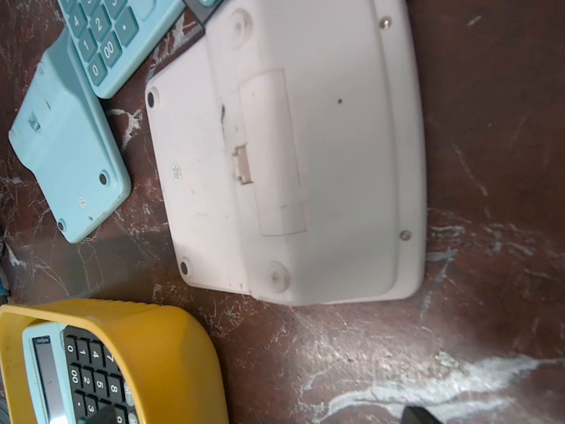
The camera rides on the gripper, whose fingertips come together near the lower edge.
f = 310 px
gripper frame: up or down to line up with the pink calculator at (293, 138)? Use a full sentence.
In the tool frame, the vertical direction toward the pink calculator at (293, 138) is up.
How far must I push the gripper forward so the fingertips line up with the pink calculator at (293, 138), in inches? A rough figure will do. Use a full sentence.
Along where the gripper points, the separation between its tips and the pink calculator at (293, 138) is 2 in.
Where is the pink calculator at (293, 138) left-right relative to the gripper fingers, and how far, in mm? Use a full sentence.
With respect to the gripper tips, the lateral displacement of the pink calculator at (293, 138) is 12 mm right.
